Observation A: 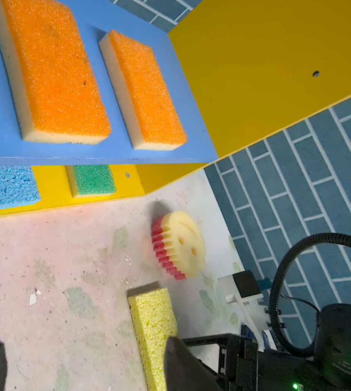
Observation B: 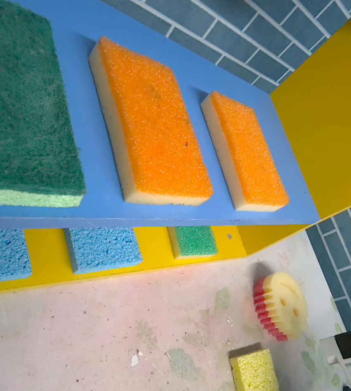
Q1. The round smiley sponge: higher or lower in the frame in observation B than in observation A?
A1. lower

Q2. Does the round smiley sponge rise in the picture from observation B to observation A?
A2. yes

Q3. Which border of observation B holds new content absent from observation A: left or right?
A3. left

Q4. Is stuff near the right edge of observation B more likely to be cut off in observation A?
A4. no

